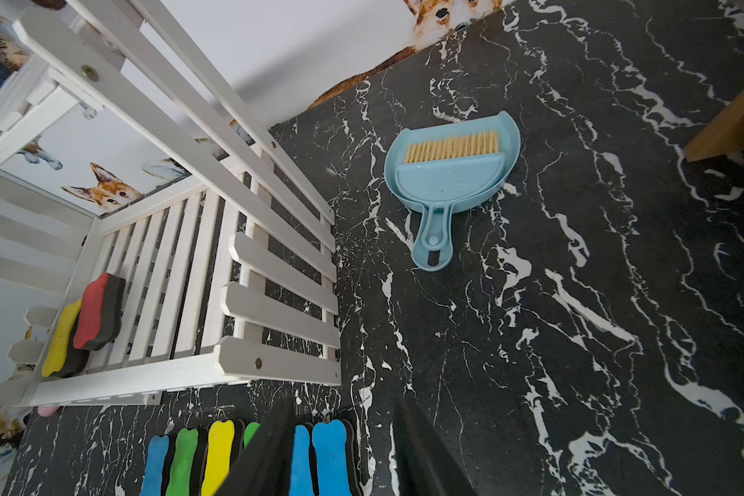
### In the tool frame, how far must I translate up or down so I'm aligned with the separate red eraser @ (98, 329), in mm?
down by 108 mm

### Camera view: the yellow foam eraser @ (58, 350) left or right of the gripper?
left

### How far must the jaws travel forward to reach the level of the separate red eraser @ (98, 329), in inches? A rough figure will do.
around 6 in

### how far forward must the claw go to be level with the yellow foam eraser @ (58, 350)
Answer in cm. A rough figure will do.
around 16 cm

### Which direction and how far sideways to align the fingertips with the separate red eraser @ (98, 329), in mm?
left by 250 mm

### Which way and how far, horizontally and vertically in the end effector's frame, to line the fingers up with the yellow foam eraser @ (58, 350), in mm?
left by 302 mm, then down by 135 mm

